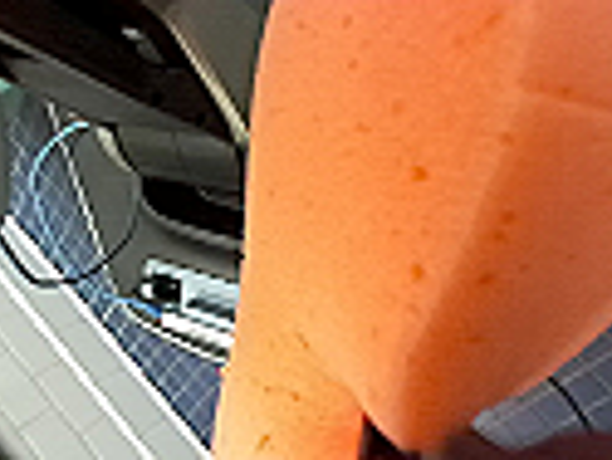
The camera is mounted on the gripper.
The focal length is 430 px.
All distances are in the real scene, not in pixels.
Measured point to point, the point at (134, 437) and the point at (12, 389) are 0.27 m apart.
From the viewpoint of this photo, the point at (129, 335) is 1.06 m away.
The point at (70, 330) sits 1.06 m from the camera.
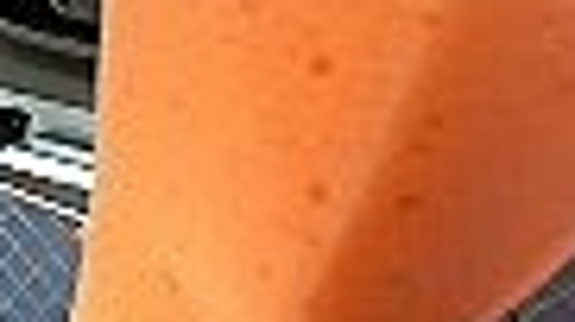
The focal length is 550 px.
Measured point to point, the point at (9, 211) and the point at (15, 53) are 0.54 m apart.
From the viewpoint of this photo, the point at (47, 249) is 0.88 m away.
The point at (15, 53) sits 0.43 m from the camera.
